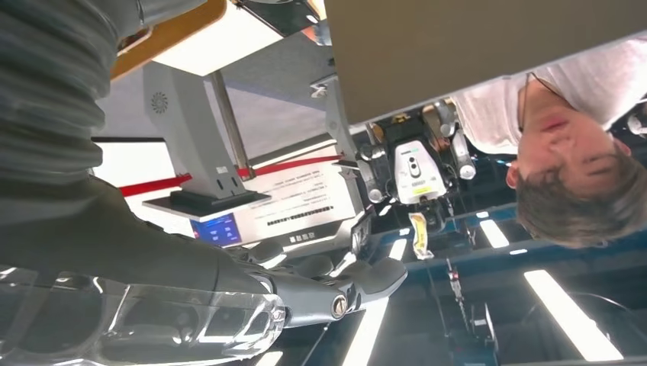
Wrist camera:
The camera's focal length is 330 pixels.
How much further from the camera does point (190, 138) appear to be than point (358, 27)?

about 94.6 cm

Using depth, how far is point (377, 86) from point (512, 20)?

about 10.5 cm

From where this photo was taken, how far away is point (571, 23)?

about 21.8 cm

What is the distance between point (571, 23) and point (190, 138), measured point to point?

about 121.4 cm

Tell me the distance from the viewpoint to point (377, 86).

about 26.9 cm

